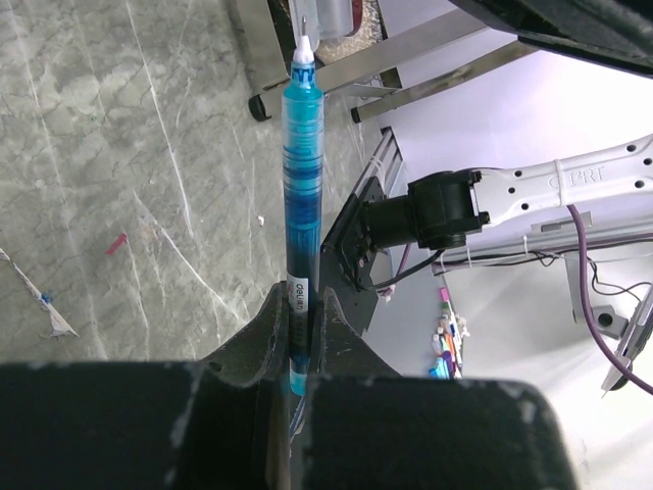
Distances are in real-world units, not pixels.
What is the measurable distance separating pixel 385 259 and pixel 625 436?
104.9 cm

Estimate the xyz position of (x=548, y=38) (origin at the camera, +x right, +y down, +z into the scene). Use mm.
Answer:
(59, -55, 104)

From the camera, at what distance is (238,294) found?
29.7 centimetres

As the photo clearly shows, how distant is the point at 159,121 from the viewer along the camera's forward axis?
259 mm

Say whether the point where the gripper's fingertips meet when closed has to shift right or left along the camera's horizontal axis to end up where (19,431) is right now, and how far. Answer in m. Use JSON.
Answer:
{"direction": "left", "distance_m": 0.018}

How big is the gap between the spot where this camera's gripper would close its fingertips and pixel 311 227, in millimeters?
52

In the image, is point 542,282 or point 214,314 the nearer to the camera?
point 214,314

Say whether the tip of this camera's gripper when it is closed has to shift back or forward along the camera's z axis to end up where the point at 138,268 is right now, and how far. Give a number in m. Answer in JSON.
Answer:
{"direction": "forward", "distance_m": 0.077}

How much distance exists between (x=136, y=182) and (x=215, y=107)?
0.354 feet

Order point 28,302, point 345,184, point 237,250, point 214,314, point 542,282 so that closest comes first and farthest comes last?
1. point 28,302
2. point 214,314
3. point 237,250
4. point 345,184
5. point 542,282

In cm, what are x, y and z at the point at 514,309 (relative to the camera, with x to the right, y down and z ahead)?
(47.7, 15.6, 100.0)

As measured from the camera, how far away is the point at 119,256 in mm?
217

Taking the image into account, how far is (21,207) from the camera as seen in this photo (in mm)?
179

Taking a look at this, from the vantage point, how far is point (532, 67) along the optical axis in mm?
626

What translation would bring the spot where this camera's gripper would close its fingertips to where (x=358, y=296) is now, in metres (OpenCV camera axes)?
(0.045, 0.040, 0.324)

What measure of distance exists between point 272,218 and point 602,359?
1.037 meters

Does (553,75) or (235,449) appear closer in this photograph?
(235,449)

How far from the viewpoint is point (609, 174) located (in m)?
0.385

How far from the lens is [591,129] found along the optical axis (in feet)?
2.119

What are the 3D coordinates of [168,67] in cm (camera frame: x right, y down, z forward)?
(-10.8, -12.5, 27.5)

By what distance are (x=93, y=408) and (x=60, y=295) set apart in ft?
0.619

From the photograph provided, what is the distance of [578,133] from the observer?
65.6cm

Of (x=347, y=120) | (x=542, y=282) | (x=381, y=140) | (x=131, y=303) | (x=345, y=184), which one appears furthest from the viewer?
(x=542, y=282)

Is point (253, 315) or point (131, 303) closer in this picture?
point (131, 303)

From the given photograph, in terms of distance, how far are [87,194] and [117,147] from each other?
3.7 cm

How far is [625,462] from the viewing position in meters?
1.149

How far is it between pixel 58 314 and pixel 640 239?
84.4 cm
